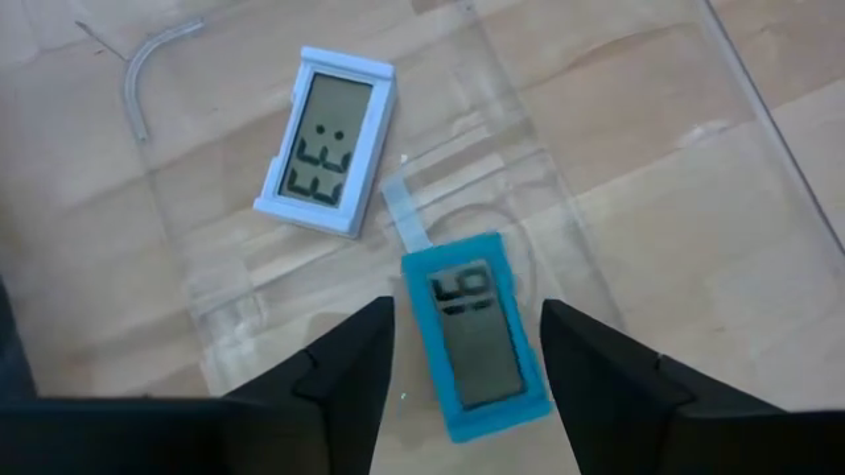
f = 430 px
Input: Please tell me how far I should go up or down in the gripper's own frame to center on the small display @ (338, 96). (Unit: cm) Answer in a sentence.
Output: For the arm to point straight at the small display @ (338, 96), its up/down shift in the gripper's frame is 5.2 cm up.
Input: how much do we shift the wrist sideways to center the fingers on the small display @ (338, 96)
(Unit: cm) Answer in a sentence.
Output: I need to move sideways to line up with the small display @ (338, 96), and the move is 4.1 cm to the left.
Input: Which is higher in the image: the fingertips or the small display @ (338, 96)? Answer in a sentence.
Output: The small display @ (338, 96) is higher in the image.
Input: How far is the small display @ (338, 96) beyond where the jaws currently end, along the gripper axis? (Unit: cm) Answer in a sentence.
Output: Counting only the direction the gripper points, the small display @ (338, 96) is ahead of the jaw tips by 6.2 cm.
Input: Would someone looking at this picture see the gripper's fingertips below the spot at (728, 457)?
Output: No.
